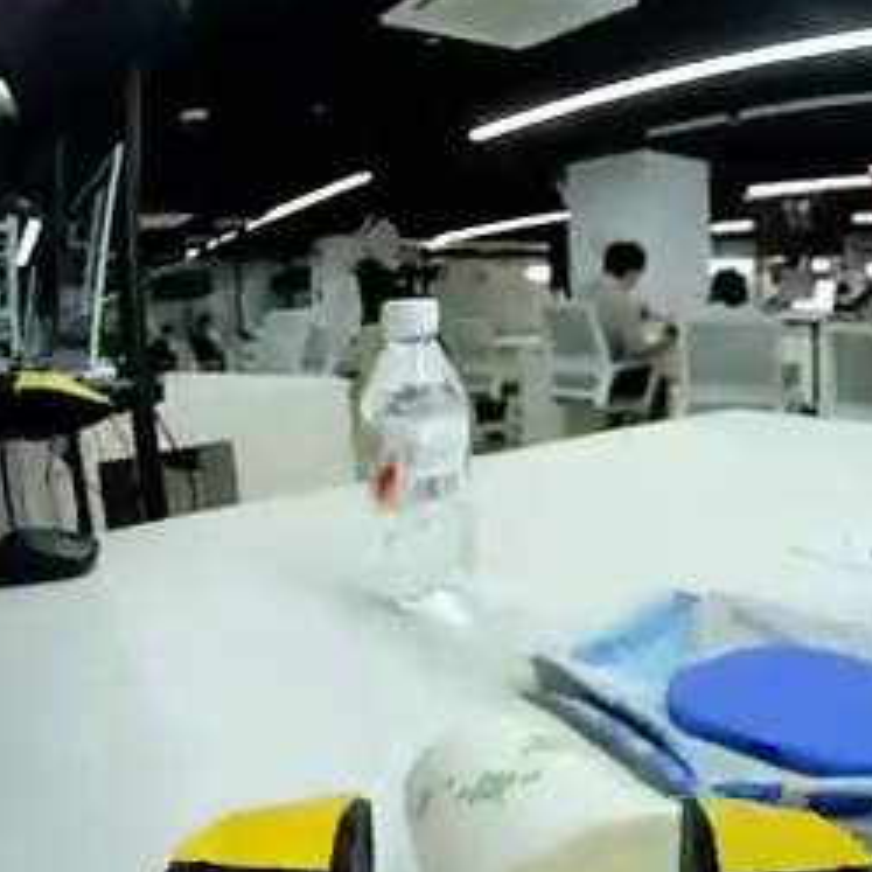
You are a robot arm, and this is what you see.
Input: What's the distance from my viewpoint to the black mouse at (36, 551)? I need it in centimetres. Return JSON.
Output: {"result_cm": 47.9}
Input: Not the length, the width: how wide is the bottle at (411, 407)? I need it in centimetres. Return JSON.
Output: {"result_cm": 5.7}
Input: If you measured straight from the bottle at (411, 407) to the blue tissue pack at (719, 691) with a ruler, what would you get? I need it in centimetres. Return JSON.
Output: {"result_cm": 22.4}
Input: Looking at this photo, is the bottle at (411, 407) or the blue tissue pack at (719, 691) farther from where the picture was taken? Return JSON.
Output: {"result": "bottle"}
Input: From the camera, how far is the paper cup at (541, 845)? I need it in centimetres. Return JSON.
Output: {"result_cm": 13.5}
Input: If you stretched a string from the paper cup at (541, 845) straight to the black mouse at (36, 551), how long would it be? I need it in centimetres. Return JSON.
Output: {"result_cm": 50.6}
